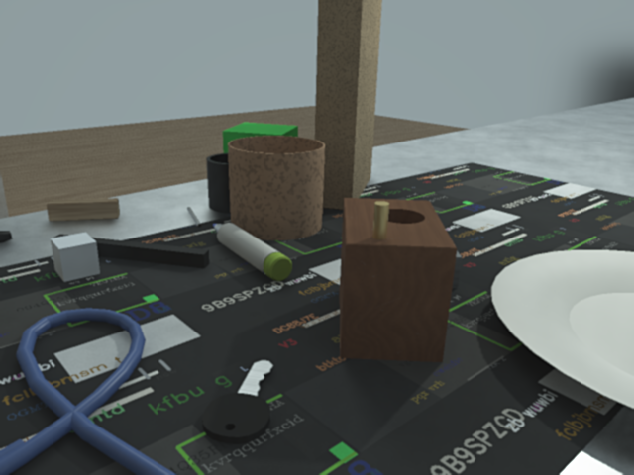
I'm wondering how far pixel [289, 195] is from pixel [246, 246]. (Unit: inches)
2.3
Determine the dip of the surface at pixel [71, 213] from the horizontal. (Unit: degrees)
90
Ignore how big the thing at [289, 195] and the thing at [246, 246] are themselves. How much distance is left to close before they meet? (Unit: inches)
0.5
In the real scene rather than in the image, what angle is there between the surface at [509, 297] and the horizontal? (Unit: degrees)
11
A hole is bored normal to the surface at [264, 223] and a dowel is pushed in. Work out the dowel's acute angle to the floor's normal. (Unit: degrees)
89
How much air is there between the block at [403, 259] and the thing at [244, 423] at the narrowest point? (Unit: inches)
1.3
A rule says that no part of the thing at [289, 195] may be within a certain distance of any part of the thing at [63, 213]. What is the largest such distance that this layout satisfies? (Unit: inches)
3.7
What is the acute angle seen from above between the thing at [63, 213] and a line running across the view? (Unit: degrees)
12
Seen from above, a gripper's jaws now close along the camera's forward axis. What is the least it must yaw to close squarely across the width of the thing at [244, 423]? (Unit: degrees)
78
